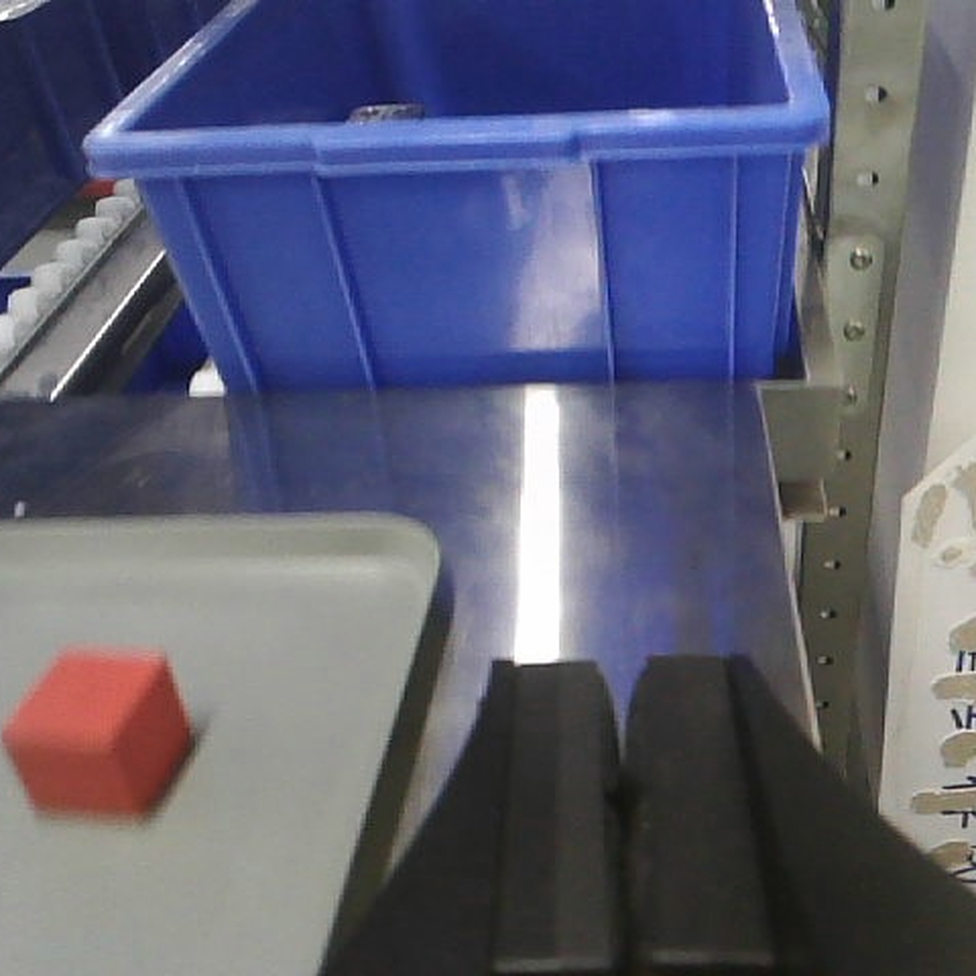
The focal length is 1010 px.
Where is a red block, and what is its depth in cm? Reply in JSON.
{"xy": [98, 737], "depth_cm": 29.0}
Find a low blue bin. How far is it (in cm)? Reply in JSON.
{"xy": [582, 218], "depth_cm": 49.2}
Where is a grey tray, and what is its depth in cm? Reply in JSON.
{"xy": [287, 621], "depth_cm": 38.6}
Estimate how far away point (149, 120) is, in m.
0.512
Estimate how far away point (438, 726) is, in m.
0.338
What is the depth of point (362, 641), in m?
0.375
